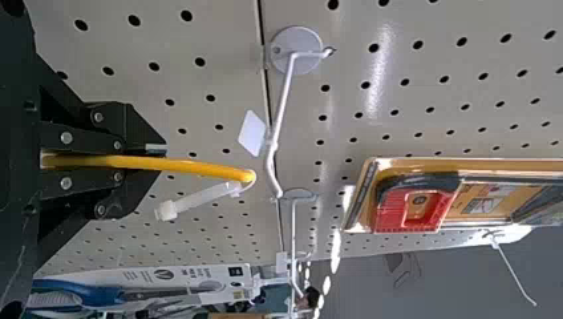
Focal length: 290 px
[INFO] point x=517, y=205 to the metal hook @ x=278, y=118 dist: 319 mm
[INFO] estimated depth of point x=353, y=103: 221 mm
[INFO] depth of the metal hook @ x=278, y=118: 146 mm
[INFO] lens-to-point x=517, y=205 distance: 314 mm
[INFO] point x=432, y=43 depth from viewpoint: 187 mm
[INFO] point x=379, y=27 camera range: 175 mm
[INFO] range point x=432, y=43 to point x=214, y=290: 273 mm
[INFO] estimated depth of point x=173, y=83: 193 mm
